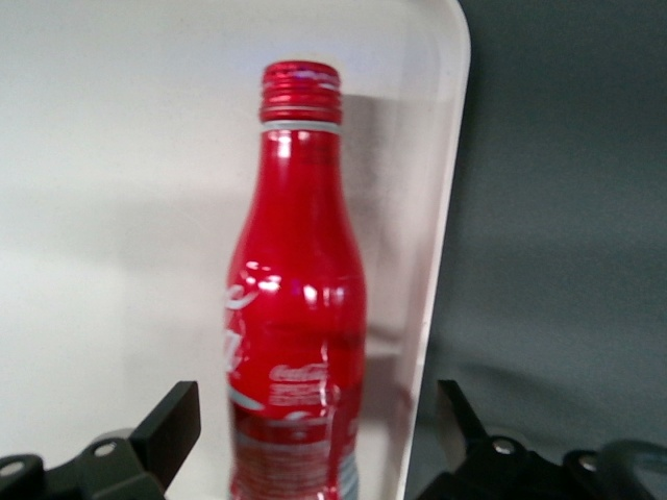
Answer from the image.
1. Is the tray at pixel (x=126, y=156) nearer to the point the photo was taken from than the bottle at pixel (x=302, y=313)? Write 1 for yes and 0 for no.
0
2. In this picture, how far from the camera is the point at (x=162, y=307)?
20.4 centimetres
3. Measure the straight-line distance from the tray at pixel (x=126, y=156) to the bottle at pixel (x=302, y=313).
13.1 centimetres
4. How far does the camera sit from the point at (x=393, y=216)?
18.1 centimetres
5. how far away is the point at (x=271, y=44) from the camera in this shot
18.1 centimetres
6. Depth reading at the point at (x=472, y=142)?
17.4 centimetres
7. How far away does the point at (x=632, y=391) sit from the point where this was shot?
17.4 centimetres
